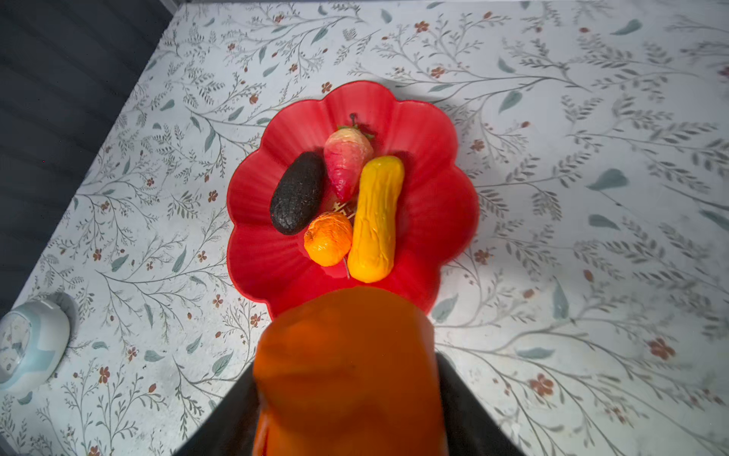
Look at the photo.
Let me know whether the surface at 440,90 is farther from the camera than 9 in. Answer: yes
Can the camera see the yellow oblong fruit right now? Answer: yes
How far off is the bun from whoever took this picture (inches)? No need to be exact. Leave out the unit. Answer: not in view
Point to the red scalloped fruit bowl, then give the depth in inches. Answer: 433,206, 10 in
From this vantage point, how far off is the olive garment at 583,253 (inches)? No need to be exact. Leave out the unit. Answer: not in the image
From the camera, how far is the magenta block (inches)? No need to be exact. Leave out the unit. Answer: magenta block not visible
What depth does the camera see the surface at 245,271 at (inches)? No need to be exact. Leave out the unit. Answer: 10
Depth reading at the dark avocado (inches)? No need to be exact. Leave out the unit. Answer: 10
